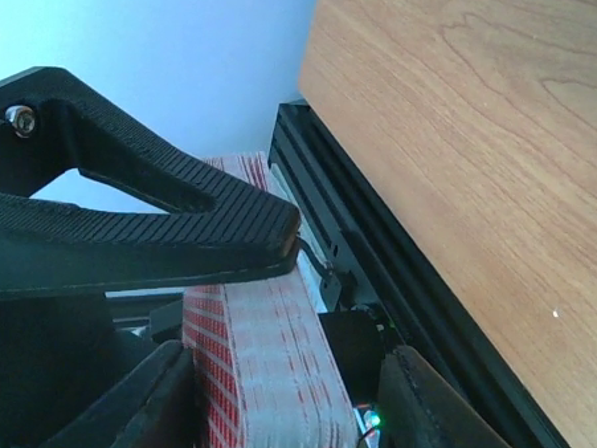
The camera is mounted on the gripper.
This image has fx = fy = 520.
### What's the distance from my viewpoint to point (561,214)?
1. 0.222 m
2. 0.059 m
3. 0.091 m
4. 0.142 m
1. 0.222 m

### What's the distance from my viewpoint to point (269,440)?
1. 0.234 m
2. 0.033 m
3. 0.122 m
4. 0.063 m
4. 0.063 m

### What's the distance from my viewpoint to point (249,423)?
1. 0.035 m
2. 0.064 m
2. 0.064 m

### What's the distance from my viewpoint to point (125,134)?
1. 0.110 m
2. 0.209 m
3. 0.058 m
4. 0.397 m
1. 0.110 m

